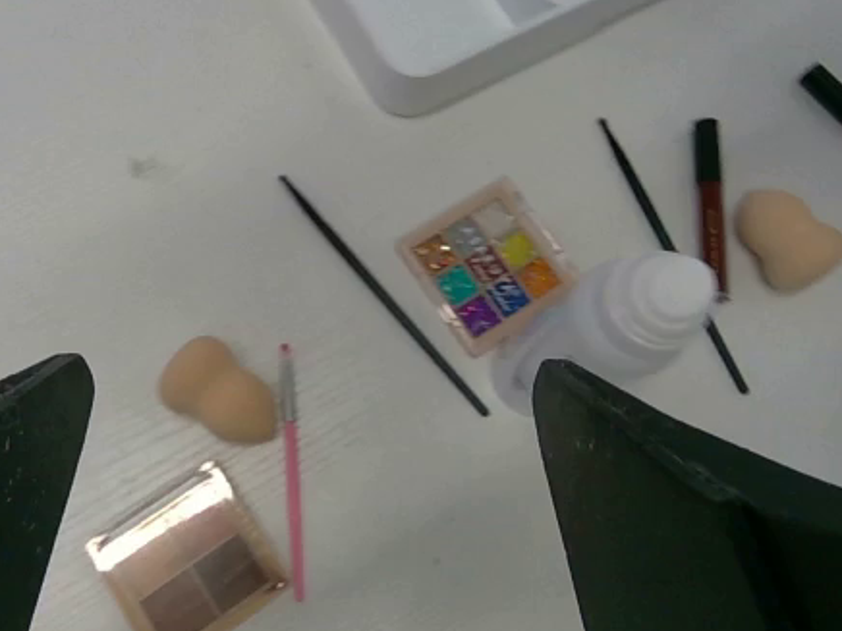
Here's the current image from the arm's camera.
Input: Suppose someone rolled the long eyeshadow palette at (487, 263) directly at the black pencil at (315, 217). Would it head toward the left or right of the photo?
Output: Left.
Input: Splitting the picture with one vertical line so the long eyeshadow palette at (487, 263) and the black pencil at (315, 217) land on different sides, which side gets the black pencil at (315, 217): right or left?
Output: Left.
Input: After the white bottle at (632, 311) and the lipstick tube at (817, 82) trade places, the lipstick tube at (817, 82) ends up on which side of where it started in the image, right or left?
Output: Left.
Input: If the image is rotated 180 degrees, which side of the white bottle at (632, 311) does the lipstick tube at (817, 82) end up on: left or right?
Output: Left.
Input: In a re-render with exponential distance fog, which would show stronger contrast, the lipstick tube at (817, 82) or the white bottle at (632, 311)?
Output: The white bottle.
